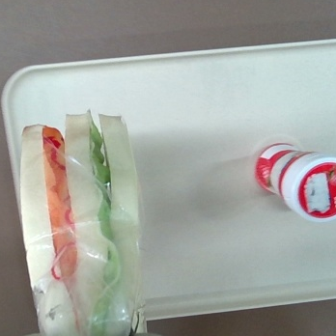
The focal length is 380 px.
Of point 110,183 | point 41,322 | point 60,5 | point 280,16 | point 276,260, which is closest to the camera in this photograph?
point 41,322

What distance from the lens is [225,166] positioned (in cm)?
38.1

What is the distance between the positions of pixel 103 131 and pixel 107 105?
184 millimetres

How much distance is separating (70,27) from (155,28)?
7.6 cm

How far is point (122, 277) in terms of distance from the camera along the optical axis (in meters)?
0.131

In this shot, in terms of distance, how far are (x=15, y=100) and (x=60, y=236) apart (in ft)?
0.770

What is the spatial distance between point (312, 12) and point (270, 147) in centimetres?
12.8

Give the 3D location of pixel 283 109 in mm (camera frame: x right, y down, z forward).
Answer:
(109, -56, 379)

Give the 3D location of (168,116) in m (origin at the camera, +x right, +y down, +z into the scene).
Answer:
(-0.001, -0.049, 0.359)

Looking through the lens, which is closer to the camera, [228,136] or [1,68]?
[1,68]

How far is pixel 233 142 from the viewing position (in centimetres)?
37.7

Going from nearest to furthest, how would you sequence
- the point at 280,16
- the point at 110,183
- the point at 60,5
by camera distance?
1. the point at 110,183
2. the point at 60,5
3. the point at 280,16

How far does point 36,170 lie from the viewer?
5.86 inches

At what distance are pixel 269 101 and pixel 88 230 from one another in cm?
28.4

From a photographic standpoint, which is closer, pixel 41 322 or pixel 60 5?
pixel 41 322

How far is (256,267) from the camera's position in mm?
412

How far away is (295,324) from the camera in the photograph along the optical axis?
1.438ft

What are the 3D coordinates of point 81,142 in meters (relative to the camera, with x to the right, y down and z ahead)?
(-0.038, -0.011, 0.160)

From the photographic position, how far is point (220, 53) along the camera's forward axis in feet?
1.169

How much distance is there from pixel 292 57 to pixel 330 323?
298 mm

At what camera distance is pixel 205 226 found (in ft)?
1.283

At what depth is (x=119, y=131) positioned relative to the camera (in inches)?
6.75

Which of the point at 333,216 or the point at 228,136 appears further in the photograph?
the point at 228,136
